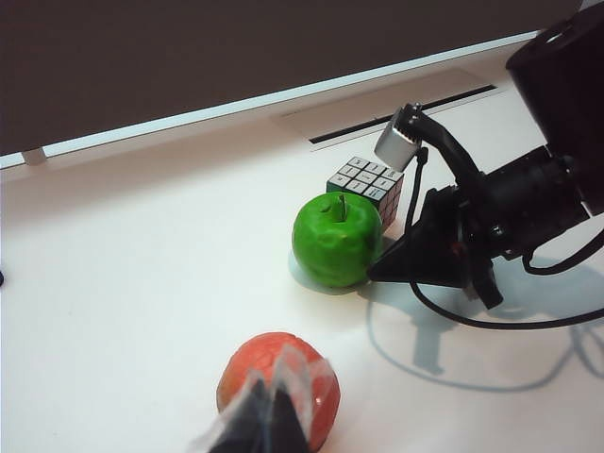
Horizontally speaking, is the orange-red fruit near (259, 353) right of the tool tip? no
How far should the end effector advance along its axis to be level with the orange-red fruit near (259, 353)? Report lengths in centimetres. Approximately 12.0 cm.
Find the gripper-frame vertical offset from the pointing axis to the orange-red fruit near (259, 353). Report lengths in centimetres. It's 10.8 cm down.
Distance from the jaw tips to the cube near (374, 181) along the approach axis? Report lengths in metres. Something like 0.319 m.
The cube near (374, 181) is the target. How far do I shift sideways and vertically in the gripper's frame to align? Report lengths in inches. The gripper should go 2.7 in right and 3.2 in down.
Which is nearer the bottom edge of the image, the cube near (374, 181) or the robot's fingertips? The robot's fingertips are nearer the bottom of the image than the cube near (374, 181).
